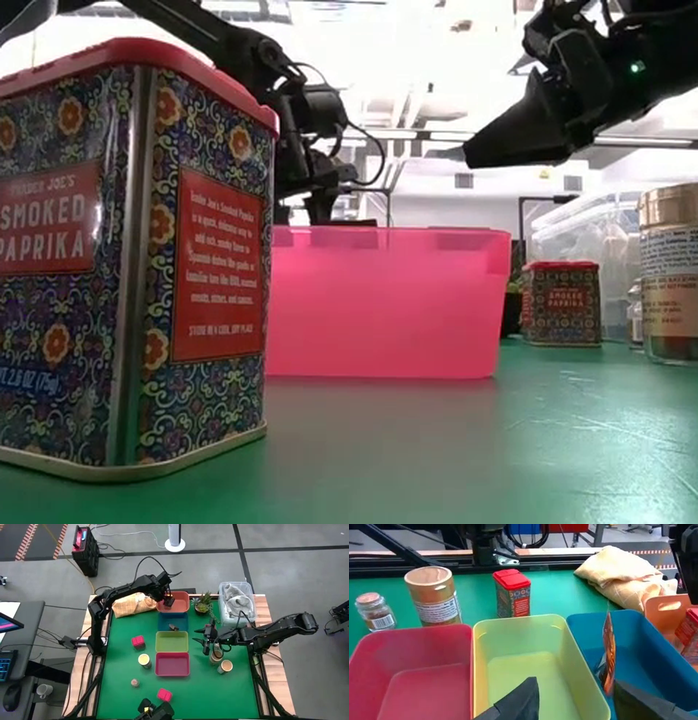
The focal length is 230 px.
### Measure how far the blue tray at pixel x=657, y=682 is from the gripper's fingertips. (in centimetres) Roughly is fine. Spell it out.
Twenty-six centimetres.

